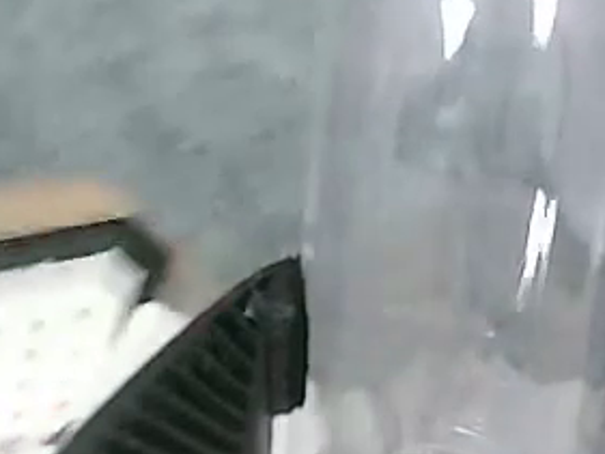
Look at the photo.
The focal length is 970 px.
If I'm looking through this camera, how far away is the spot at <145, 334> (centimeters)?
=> 23.5 cm
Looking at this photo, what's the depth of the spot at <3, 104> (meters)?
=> 0.221 m
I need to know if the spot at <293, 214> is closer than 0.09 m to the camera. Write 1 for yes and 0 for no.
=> 0
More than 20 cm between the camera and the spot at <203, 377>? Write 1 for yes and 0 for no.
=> 0
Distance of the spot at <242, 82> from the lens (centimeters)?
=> 20.9 cm
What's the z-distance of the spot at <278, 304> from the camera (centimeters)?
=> 12.5 cm
